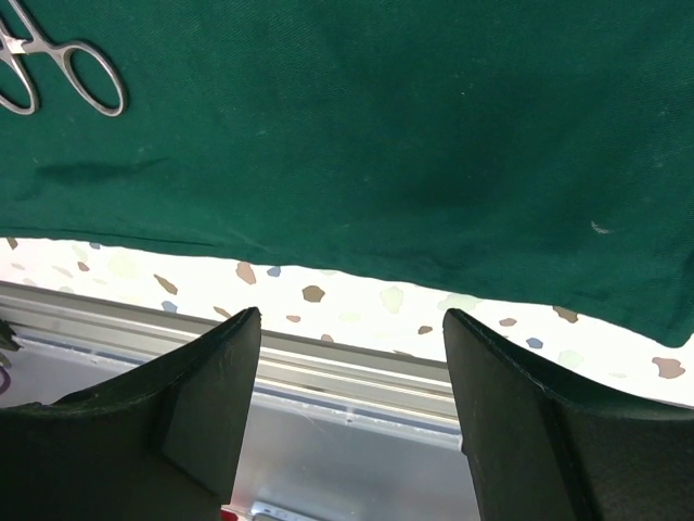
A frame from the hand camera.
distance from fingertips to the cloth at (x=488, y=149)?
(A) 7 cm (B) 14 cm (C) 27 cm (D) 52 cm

A

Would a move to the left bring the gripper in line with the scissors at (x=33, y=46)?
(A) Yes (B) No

A

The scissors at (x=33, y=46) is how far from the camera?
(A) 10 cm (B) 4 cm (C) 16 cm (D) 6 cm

C

